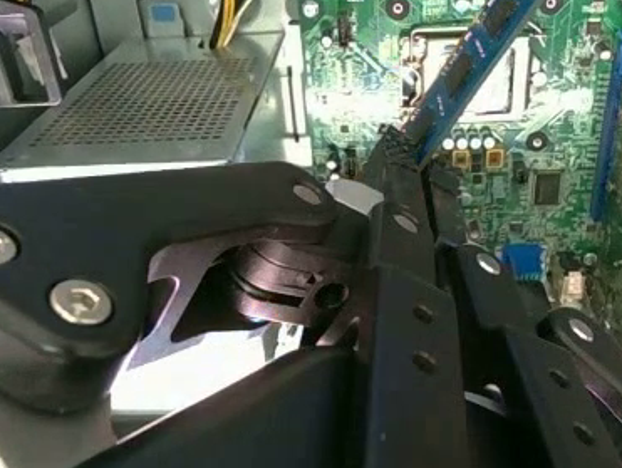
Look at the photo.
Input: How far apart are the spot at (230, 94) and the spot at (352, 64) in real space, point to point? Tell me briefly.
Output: Somewhere around 9.1 cm.
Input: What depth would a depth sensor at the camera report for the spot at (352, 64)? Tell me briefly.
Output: Close to 34.1 cm.
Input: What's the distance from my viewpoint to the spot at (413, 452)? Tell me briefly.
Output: It's roughly 7.0 cm from the lens.
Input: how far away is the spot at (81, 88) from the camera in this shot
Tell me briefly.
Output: Close to 29.5 cm.
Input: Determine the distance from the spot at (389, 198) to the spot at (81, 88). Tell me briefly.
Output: Looks like 20.4 cm.
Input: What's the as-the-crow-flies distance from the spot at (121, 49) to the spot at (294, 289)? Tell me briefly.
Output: Estimated: 26.7 cm.
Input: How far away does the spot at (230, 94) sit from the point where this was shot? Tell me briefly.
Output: Depth: 27.4 cm.
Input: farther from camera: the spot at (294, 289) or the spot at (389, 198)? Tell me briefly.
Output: The spot at (389, 198).
